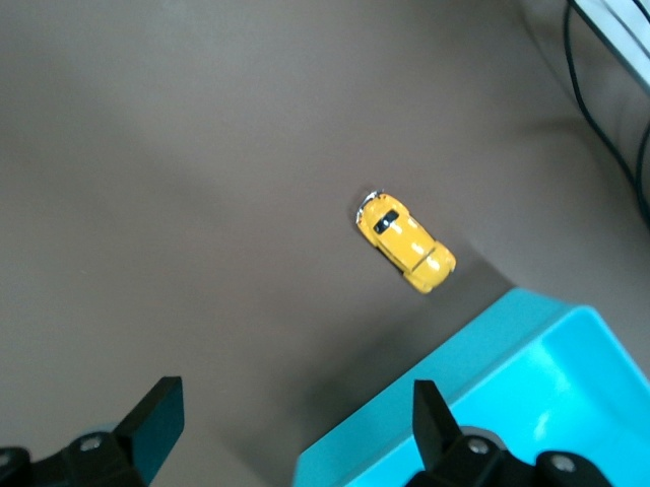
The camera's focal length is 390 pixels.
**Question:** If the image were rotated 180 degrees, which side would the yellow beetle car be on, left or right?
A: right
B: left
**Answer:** B

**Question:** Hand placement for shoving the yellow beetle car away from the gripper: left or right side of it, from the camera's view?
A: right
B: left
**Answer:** B

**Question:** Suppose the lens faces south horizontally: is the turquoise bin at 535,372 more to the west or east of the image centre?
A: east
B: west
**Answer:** B

